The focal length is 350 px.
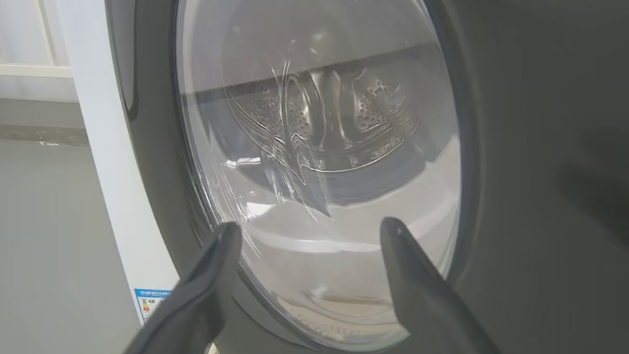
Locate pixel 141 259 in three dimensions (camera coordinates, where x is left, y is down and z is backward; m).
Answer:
(0.253, 0.121, -0.524)

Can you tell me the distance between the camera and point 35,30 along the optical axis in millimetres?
1029

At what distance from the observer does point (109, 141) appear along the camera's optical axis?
0.428 meters

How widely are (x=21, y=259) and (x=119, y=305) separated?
26.4cm

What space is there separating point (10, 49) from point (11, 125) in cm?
23.3

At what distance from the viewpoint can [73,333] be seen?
0.616 meters

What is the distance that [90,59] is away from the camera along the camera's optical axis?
37.7cm

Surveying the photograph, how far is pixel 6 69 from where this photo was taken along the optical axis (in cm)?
107.8

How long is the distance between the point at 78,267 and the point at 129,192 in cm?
40.3

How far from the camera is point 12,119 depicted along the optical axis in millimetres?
1090

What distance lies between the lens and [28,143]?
1.133m

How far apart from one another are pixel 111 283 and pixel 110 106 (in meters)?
0.458

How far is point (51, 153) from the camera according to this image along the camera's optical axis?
109.6 cm

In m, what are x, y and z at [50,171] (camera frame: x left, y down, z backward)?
(0.762, -0.016, -1.014)

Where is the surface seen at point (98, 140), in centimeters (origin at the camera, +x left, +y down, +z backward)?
(26.3, -4.4, -42.9)

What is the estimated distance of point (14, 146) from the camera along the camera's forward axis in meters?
1.112

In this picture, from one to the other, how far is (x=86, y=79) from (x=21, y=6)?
3.054ft
